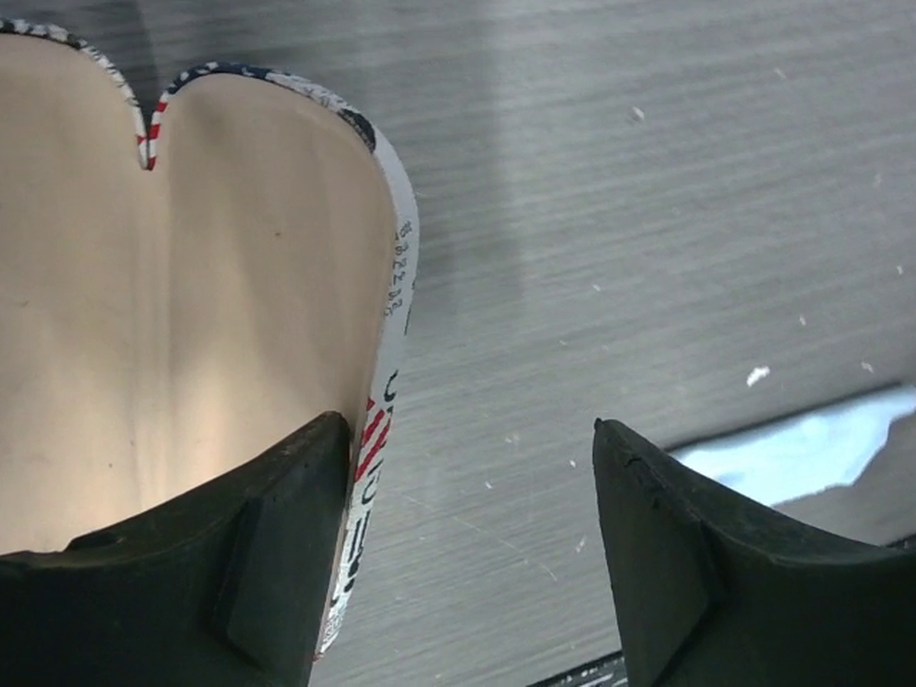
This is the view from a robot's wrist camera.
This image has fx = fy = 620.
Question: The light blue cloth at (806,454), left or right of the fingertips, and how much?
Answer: Probably 157 mm right.

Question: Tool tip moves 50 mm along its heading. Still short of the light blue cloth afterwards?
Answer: Yep.

